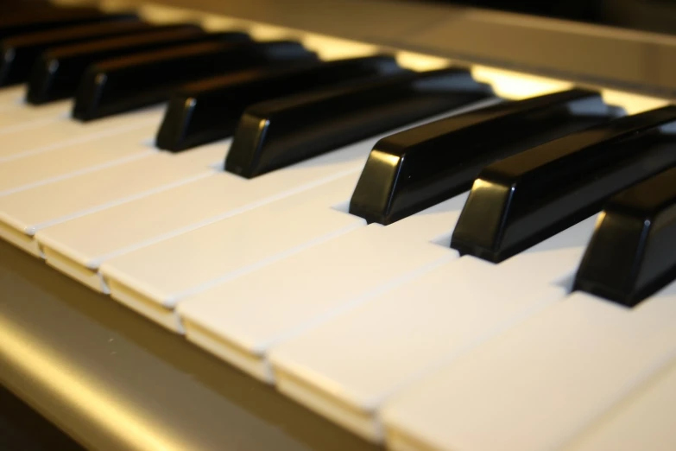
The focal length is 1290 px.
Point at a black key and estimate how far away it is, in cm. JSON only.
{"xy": [342, 116], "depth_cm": 36.3}
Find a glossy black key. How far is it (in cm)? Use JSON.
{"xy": [464, 149], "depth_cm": 32.1}
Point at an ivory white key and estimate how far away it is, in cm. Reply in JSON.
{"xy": [185, 200], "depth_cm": 32.5}
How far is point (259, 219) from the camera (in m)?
0.31
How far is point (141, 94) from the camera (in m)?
0.42
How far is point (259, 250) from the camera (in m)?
0.29
